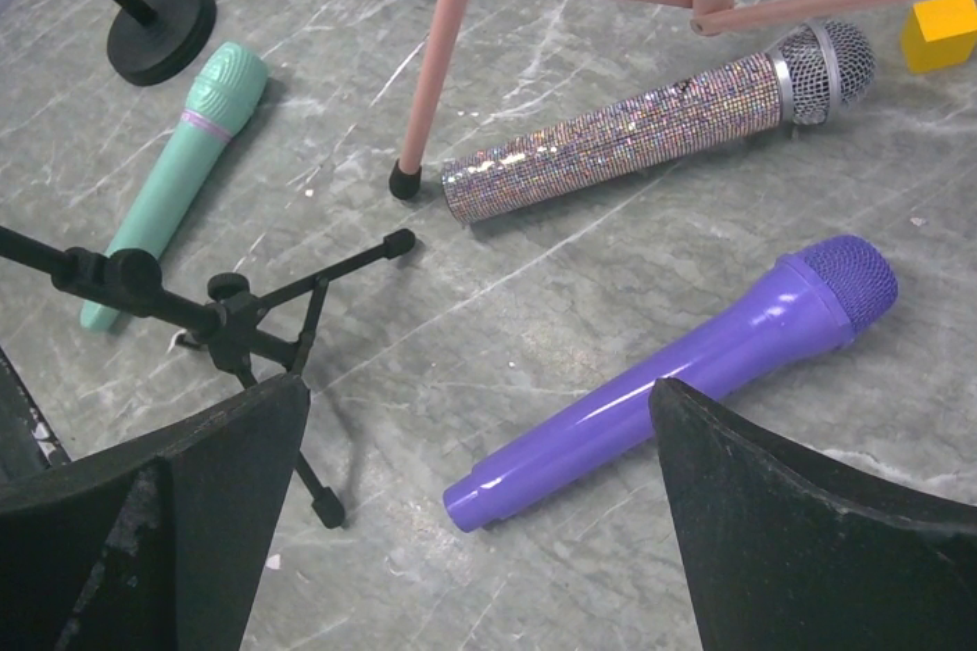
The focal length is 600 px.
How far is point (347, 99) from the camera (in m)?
0.45
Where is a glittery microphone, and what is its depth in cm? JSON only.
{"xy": [806, 78], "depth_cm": 29.2}
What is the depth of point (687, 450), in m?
0.12
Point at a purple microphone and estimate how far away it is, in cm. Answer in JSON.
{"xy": [826, 290], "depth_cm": 25.7}
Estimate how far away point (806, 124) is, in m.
0.33
